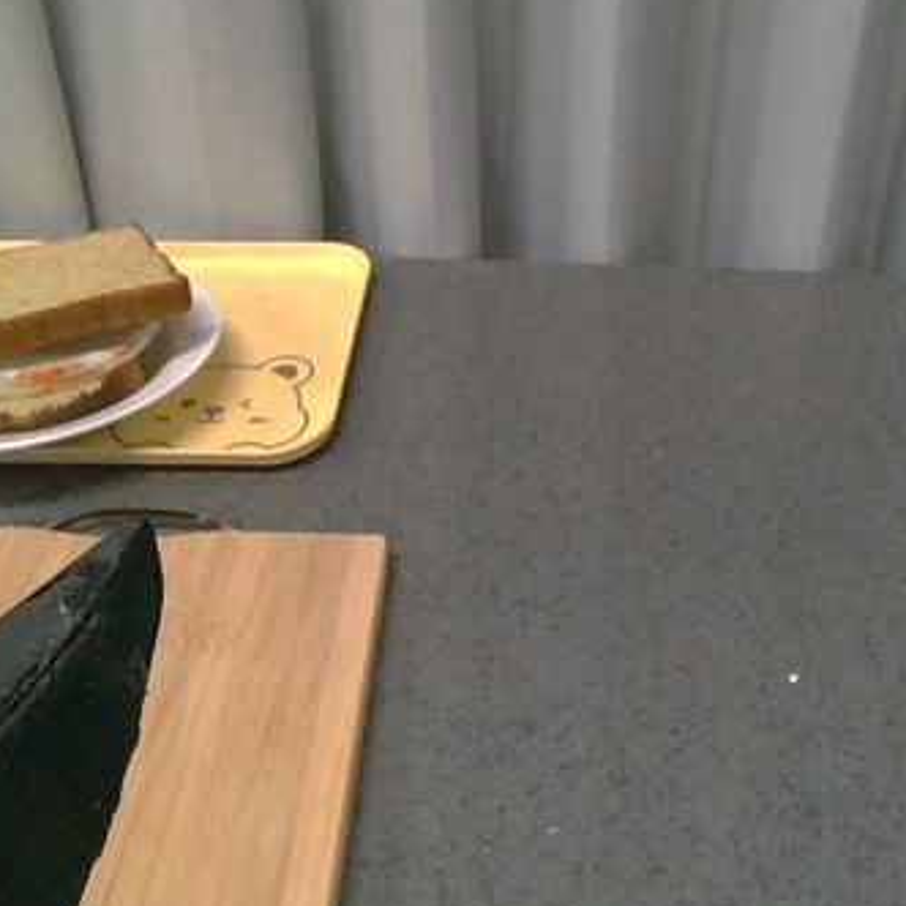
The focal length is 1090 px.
pre-approach fingertip alignment for the cutting board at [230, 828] (m; count right and down as positive) ... [-0.097, +0.263]
the cutting board ahead of fingertips along the tool axis (m) ... 0.148
